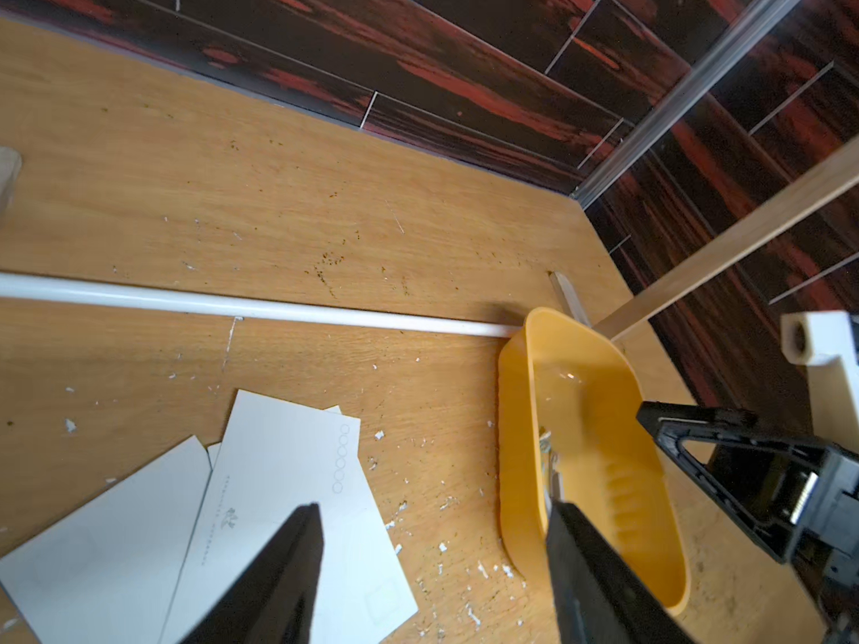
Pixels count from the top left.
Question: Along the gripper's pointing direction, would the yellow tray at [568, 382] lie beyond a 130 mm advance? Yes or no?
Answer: Yes

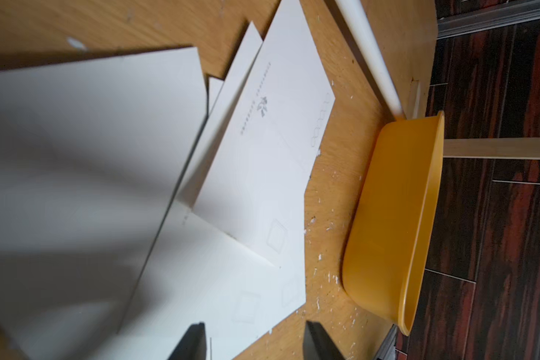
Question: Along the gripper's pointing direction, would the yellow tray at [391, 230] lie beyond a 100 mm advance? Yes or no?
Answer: Yes

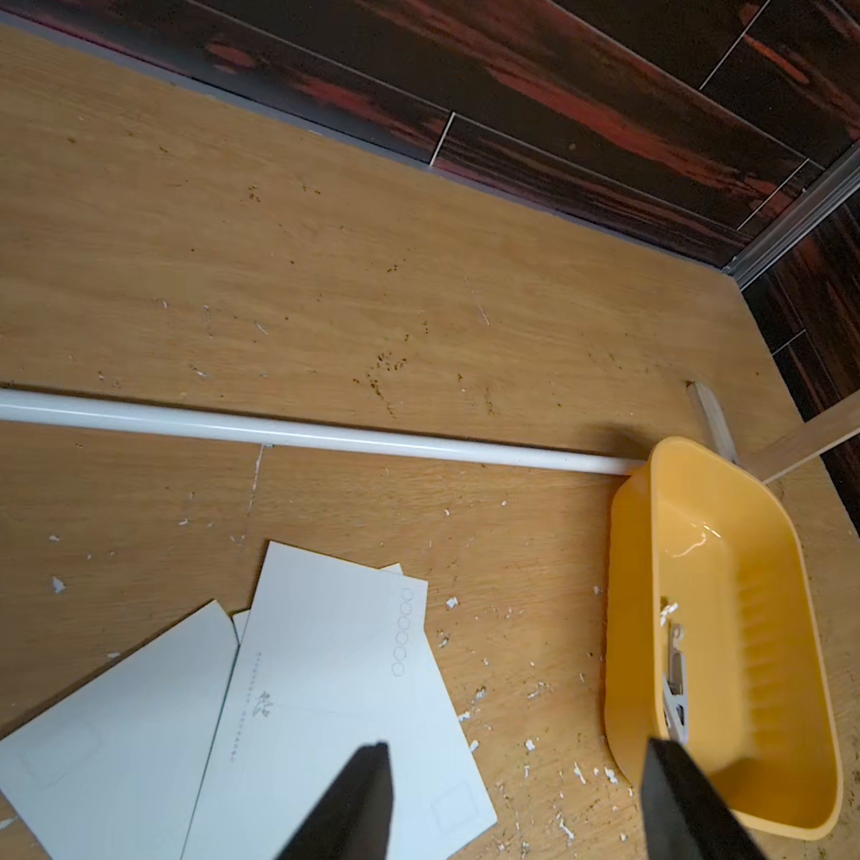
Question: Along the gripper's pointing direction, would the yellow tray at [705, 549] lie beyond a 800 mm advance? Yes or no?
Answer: No

